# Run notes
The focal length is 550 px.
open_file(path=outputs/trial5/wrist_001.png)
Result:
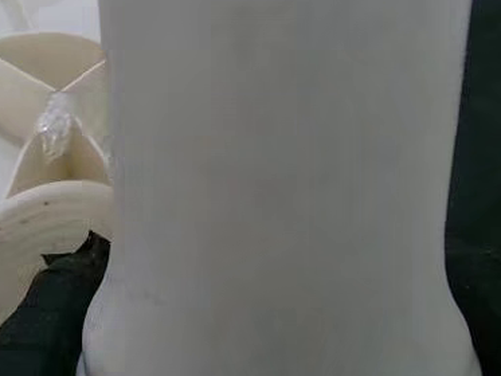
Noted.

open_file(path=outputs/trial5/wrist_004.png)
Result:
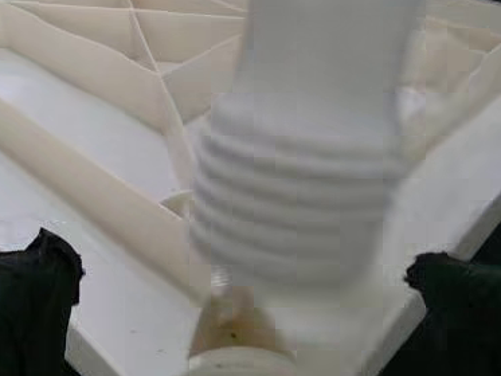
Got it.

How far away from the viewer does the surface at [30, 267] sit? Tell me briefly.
About 83 millimetres.
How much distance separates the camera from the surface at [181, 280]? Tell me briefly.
Depth: 186 millimetres.
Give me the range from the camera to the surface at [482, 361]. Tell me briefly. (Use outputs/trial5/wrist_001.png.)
Close to 64 millimetres.
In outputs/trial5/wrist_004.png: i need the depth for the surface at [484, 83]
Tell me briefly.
About 306 millimetres.
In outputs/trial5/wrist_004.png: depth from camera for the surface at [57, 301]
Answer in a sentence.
The camera is 88 millimetres from the surface at [57, 301].
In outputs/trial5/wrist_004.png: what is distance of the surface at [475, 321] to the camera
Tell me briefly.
Depth: 84 millimetres.
